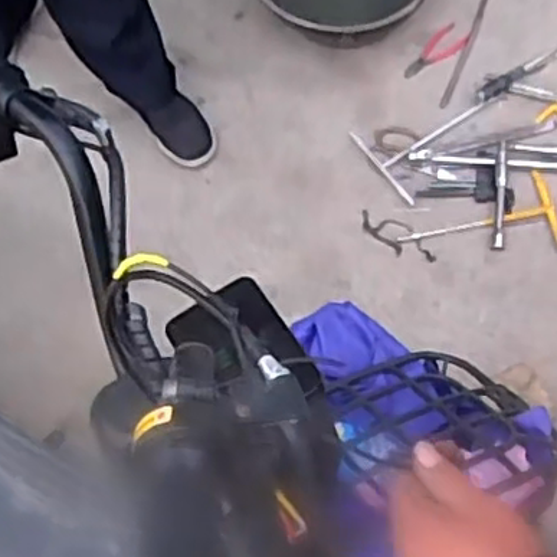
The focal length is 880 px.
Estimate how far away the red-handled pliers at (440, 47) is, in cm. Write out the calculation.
Edges: (454, 26), (404, 77)
Real size across the view: about 13.6 cm
Apparent size = sqrt((454 - 404)^2 + (77 - 26)^2) = 71 px
Distance from the camera = focal length * real size / apparent size = 880 * 13.6 / 71 = 168.6 cm
